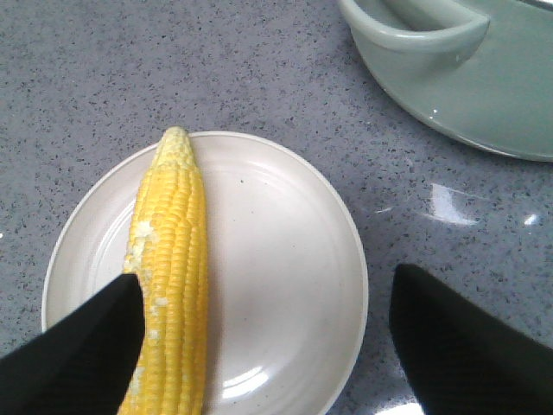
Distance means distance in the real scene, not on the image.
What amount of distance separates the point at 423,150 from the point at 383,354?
133 millimetres

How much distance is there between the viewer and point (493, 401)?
2.65 inches

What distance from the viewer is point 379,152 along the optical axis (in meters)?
0.291

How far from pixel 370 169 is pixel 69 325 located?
232 millimetres

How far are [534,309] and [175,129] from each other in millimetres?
238

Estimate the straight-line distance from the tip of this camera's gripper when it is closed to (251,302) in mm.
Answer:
150

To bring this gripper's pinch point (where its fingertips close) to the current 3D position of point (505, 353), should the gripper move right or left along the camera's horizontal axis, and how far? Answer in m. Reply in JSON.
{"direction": "right", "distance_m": 0.041}

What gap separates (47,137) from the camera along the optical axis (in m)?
0.339

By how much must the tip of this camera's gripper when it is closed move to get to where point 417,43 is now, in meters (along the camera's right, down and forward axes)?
(0.062, -0.090, 0.058)

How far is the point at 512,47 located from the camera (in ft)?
0.596

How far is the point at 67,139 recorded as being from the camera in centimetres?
33.5

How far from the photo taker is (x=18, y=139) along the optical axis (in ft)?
1.126

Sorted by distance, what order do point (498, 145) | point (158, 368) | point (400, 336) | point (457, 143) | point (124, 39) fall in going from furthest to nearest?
point (124, 39)
point (457, 143)
point (498, 145)
point (158, 368)
point (400, 336)

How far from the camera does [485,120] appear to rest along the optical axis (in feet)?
0.745

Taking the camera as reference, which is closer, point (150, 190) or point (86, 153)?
point (150, 190)

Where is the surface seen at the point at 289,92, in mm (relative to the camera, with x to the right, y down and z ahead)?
(16, -71, 319)

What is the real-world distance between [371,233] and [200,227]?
108 mm

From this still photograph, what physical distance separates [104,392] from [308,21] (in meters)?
0.313

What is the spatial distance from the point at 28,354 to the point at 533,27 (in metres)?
0.195

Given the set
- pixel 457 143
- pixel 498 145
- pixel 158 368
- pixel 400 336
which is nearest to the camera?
pixel 400 336

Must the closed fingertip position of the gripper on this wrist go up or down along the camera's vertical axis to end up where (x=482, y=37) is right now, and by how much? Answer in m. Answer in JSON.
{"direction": "up", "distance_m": 0.095}

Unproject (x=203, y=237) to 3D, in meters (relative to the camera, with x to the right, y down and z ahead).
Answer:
(-0.038, 0.029, 0.253)

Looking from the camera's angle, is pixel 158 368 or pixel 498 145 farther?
pixel 498 145

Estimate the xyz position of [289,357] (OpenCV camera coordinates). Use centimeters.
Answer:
(1.3, 9.8, 25.0)

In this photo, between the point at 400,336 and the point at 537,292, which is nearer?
the point at 400,336

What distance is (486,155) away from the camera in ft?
0.914

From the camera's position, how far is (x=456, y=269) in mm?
258
